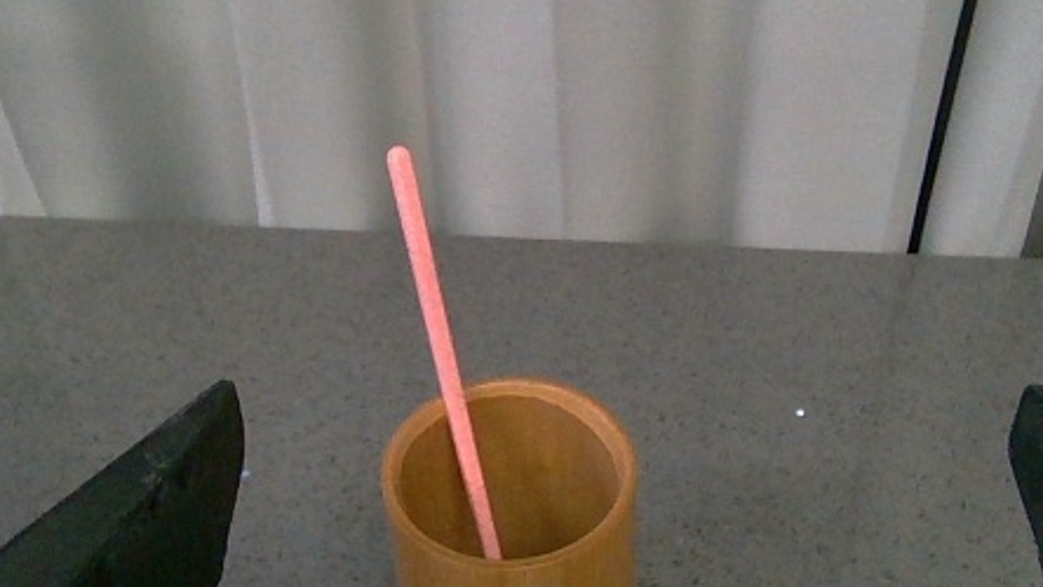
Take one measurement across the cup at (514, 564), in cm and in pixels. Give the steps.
Physical size ≈ 7.0 cm
Edges: (398, 564), (633, 564)
Apparent size = 633 - 398 = 235 px
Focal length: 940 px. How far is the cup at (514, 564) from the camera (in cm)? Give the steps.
Distance from the camera = focal length × physical size / apparent size = 940 × 7.0 / 235 = 28.0 cm
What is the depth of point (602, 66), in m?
0.579
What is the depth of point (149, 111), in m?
0.660
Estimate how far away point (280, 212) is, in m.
0.658
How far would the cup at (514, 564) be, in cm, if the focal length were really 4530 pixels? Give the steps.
Distance from the camera = focal length × physical size / apparent size = 4530 × 7.0 / 235 = 134.9 cm
